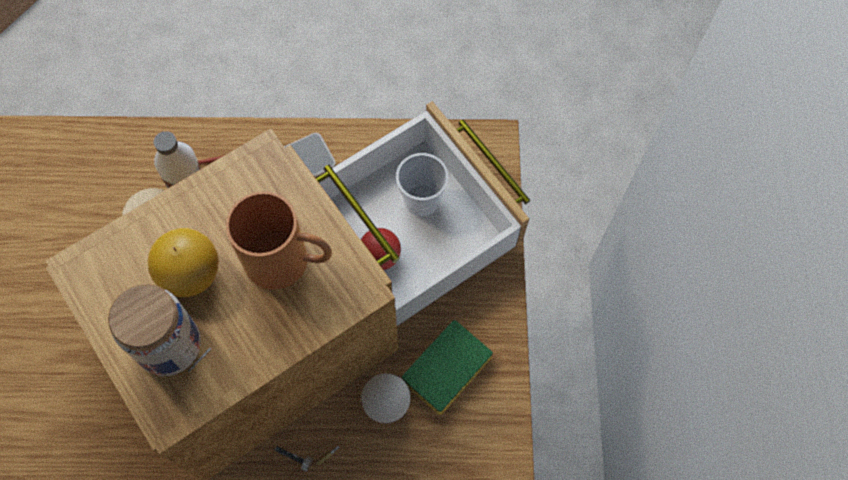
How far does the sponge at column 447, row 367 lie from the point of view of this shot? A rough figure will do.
roughly 1.3 m
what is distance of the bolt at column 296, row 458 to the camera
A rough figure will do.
roughly 1.2 m
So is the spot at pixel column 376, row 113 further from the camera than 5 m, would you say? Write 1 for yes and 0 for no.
0
